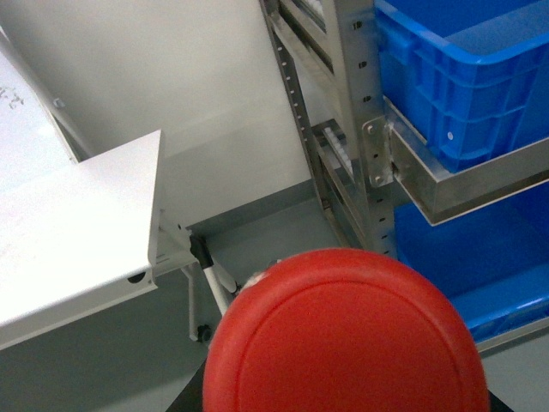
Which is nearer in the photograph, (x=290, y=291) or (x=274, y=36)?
(x=290, y=291)

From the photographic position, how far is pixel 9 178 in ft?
3.011

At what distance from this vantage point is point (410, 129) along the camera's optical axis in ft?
1.628

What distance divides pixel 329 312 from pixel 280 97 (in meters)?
1.244

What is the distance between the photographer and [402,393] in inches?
2.64

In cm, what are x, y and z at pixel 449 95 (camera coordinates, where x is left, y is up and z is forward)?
(-18.4, 13.4, 38.0)

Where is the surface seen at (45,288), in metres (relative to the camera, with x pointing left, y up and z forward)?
(0.398, -0.121, 0.580)

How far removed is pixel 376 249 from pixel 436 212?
0.682 ft

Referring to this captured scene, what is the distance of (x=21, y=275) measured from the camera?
63.2 cm

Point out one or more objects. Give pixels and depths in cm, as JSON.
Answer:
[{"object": "red push-button switch", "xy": [343, 339], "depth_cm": 6.9}]

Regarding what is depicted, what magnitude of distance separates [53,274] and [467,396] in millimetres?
692

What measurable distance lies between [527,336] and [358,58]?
35.79 inches

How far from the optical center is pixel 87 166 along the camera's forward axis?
862mm

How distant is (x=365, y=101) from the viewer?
481 millimetres

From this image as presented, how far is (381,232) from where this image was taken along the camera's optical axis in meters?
0.663

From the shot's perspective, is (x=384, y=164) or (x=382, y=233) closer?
(x=384, y=164)

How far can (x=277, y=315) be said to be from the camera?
7.1 centimetres

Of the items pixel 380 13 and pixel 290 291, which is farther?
pixel 380 13
